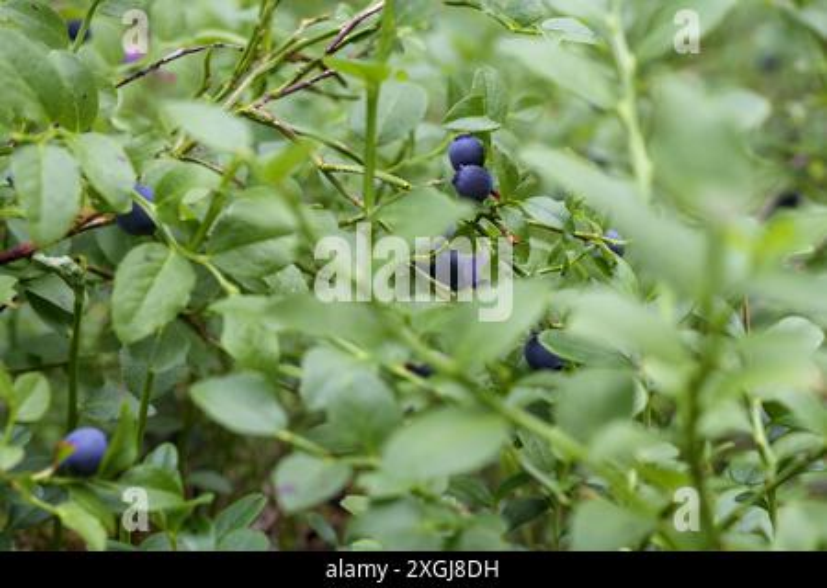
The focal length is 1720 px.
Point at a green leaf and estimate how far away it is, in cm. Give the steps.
Position in the image: (629, 217)
Edge pixels: (535, 146), (704, 276)
Size in pixels = sqrt((704 - 535)^2 + (276 - 146)^2) = 213 px
Actual size ≈ 2.7 cm
Distance = focal length * actual size / size in pixels = 1720 * 2.7 / 213 = 21.8 cm
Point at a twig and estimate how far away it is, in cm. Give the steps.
Position in the image: (175, 57)
Edge pixels: (116, 83), (241, 46)
Size in pixels = sqrt((241 - 116)^2 + (83 - 46)^2) = 130 px
Actual size ≈ 2.6 cm
Distance = focal length * actual size / size in pixels = 1720 * 2.6 / 130 = 34.4 cm
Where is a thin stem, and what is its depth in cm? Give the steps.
Position in the image: (631, 107)
Edge pixels: (616, 4), (647, 201)
Size in pixels = sqrt((647 - 616)^2 + (201 - 4)^2) = 199 px
Actual size ≈ 2.8 cm
Distance = focal length * actual size / size in pixels = 1720 * 2.8 / 199 = 24.2 cm
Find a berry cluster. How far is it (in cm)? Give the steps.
Position in the image: (471, 168)
Edge pixels: (462, 136), (478, 201)
Size in pixels = sqrt((478 - 462)^2 + (201 - 136)^2) = 67 px
Actual size ≈ 1.2 cm
Distance = focal length * actual size / size in pixels = 1720 * 1.2 / 67 = 30.8 cm
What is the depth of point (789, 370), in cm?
22.0
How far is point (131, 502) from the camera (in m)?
0.269
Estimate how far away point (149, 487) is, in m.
0.269
